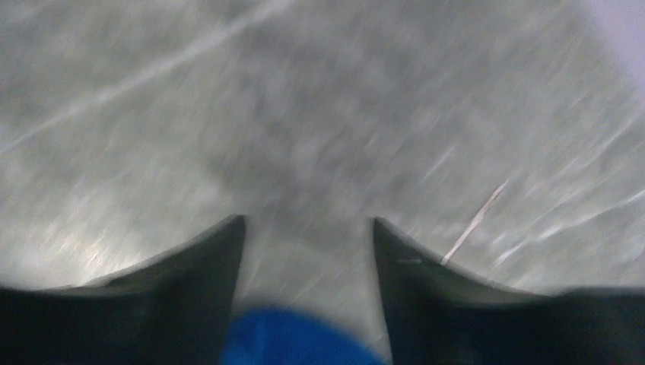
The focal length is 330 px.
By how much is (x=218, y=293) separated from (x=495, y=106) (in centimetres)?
19.7

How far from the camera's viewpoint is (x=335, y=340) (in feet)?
0.693

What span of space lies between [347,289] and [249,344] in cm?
6.6

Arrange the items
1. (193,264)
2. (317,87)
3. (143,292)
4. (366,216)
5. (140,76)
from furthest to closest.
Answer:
(366,216) > (317,87) > (140,76) > (193,264) > (143,292)

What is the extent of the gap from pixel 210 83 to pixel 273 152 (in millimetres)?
46

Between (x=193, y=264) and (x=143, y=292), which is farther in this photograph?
(x=193, y=264)

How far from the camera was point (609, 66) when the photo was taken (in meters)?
0.228

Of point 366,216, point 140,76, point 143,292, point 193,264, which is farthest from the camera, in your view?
point 366,216

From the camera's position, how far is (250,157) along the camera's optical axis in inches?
6.76

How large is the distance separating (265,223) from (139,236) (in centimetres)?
6.3

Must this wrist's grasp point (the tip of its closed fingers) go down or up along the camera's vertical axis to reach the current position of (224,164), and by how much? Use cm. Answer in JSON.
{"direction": "up", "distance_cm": 2.8}

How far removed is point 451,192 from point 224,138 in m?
0.144

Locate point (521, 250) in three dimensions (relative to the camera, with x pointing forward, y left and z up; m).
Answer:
(0.241, -0.148, -0.049)

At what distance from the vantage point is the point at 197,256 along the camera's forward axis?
0.311 ft

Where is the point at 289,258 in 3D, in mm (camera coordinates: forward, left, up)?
(190, 19, -43)

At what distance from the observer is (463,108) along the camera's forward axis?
7.95 inches

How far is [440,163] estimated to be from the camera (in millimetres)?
205

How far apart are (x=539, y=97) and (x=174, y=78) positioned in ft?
0.734

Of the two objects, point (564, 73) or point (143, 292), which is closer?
point (143, 292)

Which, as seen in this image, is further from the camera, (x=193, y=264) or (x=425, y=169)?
(x=425, y=169)

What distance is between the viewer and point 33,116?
0.141 m

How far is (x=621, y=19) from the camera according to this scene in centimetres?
21.0

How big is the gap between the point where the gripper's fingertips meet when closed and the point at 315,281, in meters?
0.064

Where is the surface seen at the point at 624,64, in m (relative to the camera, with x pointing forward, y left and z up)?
(0.229, -0.213, 0.085)

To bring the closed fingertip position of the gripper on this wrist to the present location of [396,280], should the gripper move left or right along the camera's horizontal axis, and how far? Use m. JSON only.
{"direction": "right", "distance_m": 0.027}

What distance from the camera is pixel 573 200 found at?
246mm

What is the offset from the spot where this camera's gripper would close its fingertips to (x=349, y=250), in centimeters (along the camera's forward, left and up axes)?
(5.1, -2.3, -2.3)
